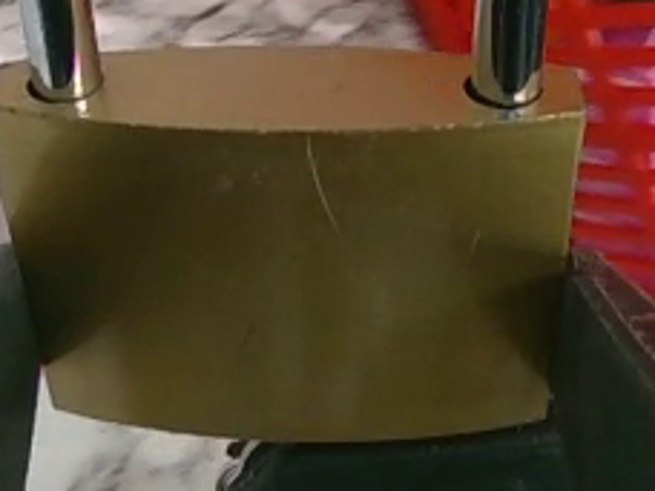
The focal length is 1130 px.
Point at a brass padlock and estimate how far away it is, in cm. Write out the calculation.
Pixel: (274, 239)
Edges: (21, 15), (544, 15)
Size in the image = 544 − 21 = 523 px
Physical size ≈ 5.6 cm
Distance = focal length × physical size ÷ size in the image = 1130 × 5.6 ÷ 523 = 12.1 cm
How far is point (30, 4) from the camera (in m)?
0.120
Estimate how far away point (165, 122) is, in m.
0.122
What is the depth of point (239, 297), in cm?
13.0
